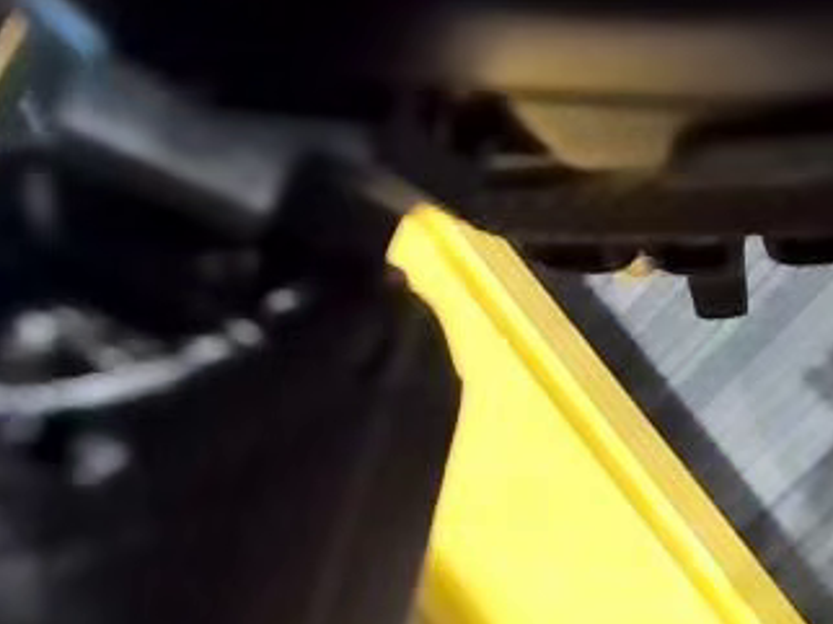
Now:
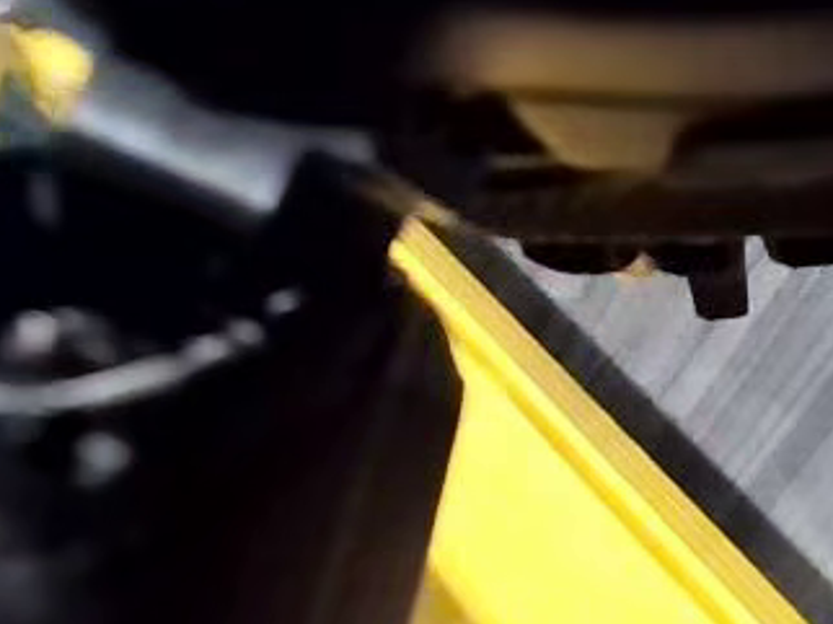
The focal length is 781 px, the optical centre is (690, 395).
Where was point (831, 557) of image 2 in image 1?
[754, 463]
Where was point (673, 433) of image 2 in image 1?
[613, 324]
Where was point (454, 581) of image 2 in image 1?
hidden
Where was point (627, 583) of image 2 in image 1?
[551, 463]
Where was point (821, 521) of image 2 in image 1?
[749, 427]
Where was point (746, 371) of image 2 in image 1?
hidden
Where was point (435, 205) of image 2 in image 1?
on the gripper
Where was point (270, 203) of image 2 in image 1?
on the gripper
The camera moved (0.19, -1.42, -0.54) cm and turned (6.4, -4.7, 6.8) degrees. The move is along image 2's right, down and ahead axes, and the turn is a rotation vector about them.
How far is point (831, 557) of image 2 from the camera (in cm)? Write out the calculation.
In image 1: (754, 463)
Lens distortion: small
Corrected for the turn = (754, 463) rotated by (-6.4, 4.7, -6.8) degrees = (834, 541)
Parallax in y = 541 − 557 = -16 px
Pixels from centre = 541 − 395 = 146 px
Depth = (focal length × move down − pixels from centre × move ahead) ÷ parallax = (781 × (-1.42) − 146 × (-0.54)) ÷ (-16) = (-1109.02 − (-78.84)) ÷ (-16) = -1030.18 ÷ (-16) = 64.4 cm
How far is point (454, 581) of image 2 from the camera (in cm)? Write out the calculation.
In image 1: hidden, so can't triangulate
Depth by eye ≈ 55.6 cm
